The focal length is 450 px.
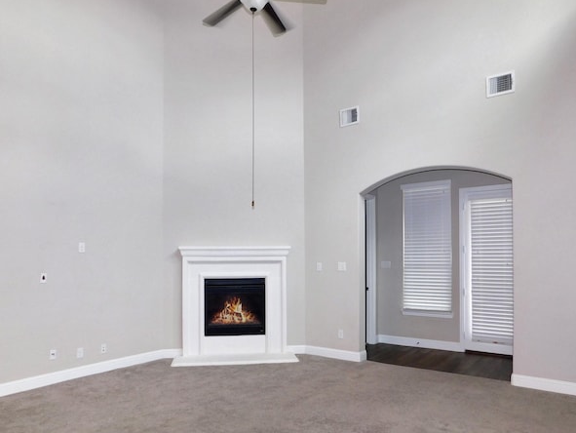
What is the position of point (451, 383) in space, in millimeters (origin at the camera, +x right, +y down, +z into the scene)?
(1826, 1864, 5031)

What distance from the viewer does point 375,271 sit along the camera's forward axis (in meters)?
7.65

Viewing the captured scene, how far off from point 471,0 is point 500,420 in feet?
14.9

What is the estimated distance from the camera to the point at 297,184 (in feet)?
21.8

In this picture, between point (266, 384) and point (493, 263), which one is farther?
point (493, 263)

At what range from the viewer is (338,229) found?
6322 mm

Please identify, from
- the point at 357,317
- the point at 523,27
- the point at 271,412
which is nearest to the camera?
the point at 271,412

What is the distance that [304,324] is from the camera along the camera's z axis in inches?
256

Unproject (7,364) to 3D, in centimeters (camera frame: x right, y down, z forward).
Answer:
(-293, 154, 463)

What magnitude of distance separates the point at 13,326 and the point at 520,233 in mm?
5551

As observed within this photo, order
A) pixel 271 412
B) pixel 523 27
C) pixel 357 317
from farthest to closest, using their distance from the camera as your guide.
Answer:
pixel 357 317 → pixel 523 27 → pixel 271 412

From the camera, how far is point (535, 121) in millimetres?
4860

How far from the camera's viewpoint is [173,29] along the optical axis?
6.43 metres

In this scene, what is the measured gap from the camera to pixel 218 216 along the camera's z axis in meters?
6.41

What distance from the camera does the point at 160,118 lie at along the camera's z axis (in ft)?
20.9

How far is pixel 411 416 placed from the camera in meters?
4.01

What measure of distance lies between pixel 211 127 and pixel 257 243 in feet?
5.95

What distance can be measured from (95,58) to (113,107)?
630 millimetres

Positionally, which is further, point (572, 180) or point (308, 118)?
point (308, 118)

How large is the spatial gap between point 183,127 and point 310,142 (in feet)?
6.09

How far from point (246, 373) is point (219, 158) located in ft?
9.73

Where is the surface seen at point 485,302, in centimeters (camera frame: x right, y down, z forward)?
(294, 128, 672)
